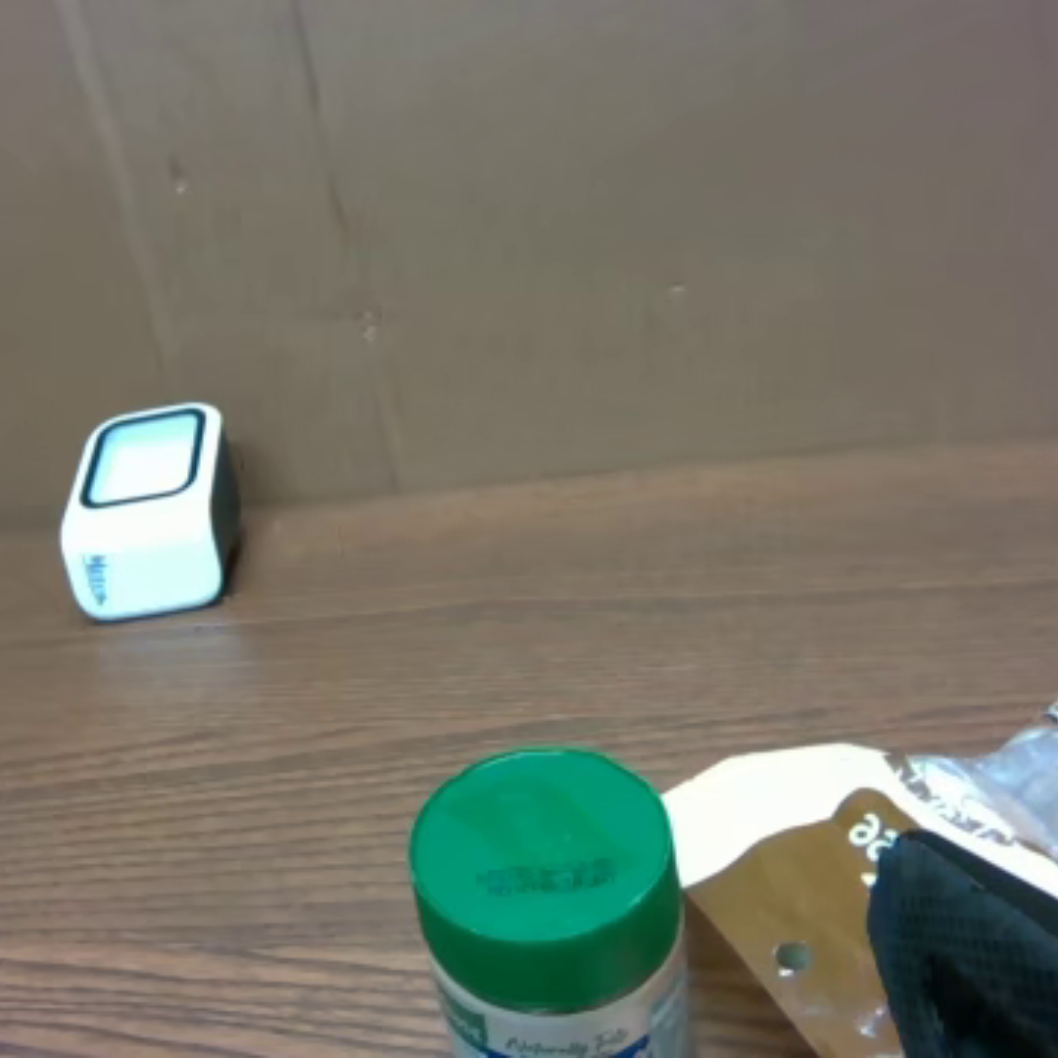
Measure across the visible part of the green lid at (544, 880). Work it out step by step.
True size: about 6.1 cm
Endpoints: (415, 880), (677, 880)
Size in the image = 677 - 415 = 262 px
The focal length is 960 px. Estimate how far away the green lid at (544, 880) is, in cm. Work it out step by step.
Distance from the camera = focal length * true size / size in the image = 960 * 6.1 / 262 = 22.4 cm
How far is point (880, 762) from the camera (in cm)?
27.9
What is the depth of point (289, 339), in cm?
62.4
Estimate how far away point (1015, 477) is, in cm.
51.4
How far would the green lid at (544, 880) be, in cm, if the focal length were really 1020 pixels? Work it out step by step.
Distance from the camera = focal length * true size / size in the image = 1020 * 6.1 / 262 = 23.7 cm
